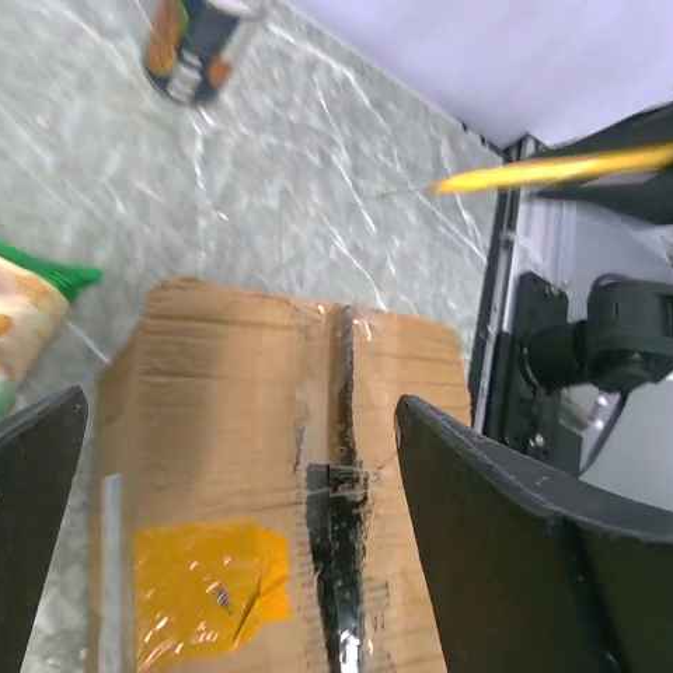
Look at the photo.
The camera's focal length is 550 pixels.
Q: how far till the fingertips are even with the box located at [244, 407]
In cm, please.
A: Roughly 4.3 centimetres.
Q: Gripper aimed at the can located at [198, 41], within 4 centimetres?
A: no
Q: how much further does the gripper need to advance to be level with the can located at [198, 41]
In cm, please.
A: 34.1 centimetres more.
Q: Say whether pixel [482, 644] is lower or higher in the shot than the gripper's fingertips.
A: In the shot, pixel [482, 644] appears lower than the gripper's fingertips.
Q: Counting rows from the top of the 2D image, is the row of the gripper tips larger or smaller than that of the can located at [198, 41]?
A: The row number is larger for the gripper tips.
